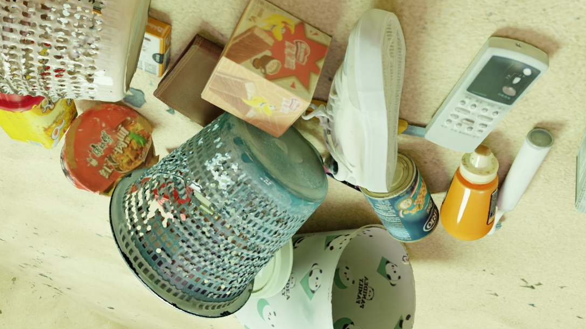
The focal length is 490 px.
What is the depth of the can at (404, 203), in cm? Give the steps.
Edge pixels: (397, 158), (438, 221)
Real span parallel to the image plane ≈ 9.8 cm
Apparent span = sqrt((438 - 397)^2 + (221 - 158)^2) = 75 px
Depth = focal length * real span / apparent span = 490 * 9.8 / 75 = 64.0 cm
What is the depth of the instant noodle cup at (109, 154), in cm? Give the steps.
Edge pixels: (60, 157), (157, 157)
Real span parallel to the image plane ≈ 14.9 cm
Apparent span = 157 - 60 = 97 px
Depth = focal length * real span / apparent span = 490 * 14.9 / 97 = 75.3 cm
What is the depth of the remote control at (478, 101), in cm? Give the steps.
Edge pixels: (526, 42), (447, 148)
Real span parallel to the image plane ≈ 13.3 cm
Apparent span = sqrt((526 - 447)^2 + (148 - 42)^2) = 132 px
Depth = focal length * real span / apparent span = 490 * 13.3 / 132 = 49.4 cm
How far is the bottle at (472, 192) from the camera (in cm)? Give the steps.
Edge pixels: (480, 144), (463, 240)
Real span parallel to the image plane ≈ 12.0 cm
Apparent span = sqrt((480 - 463)^2 + (240 - 144)^2) = 97 px
Depth = focal length * real span / apparent span = 490 * 12.0 / 97 = 60.6 cm
